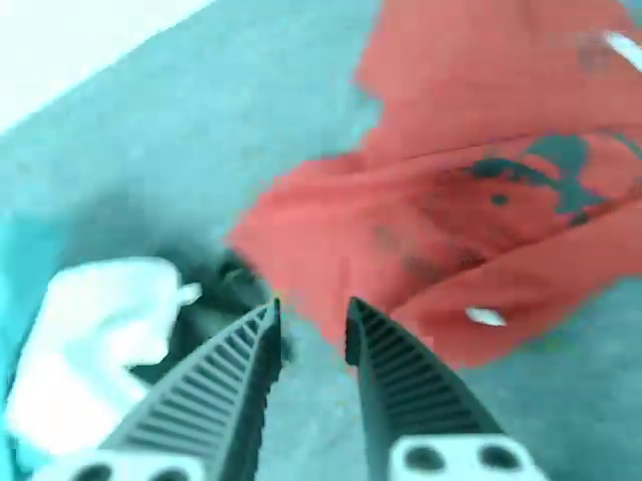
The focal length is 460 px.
Q1. please estimate depth for the small white care tag @ (487, 317)
Options: 43.7 centimeters | 27.4 centimeters
A1. 27.4 centimeters

Q2. So how far away from us is point (502, 318) in this picture?
Options: 60.1 centimeters | 132.1 centimeters | 27.3 centimeters | 290.5 centimeters
A2. 27.3 centimeters

Q3. By what amount is point (297, 259) deeper than point (245, 395)?
Options: 2.5 centimeters | 5.1 centimeters | 21.2 centimeters | 10.4 centimeters
A3. 21.2 centimeters

Q4. Range to point (474, 459)?
Options: 4.0 centimeters | 7.0 centimeters
A4. 7.0 centimeters

Q5. How distant is point (88, 235) from the small white care tag @ (487, 317)?
Options: 28.5 centimeters | 16.2 centimeters
A5. 28.5 centimeters

Q6. Quick one: depth of point (89, 418)?
Options: 41.2 centimeters | 23.2 centimeters
A6. 23.2 centimeters

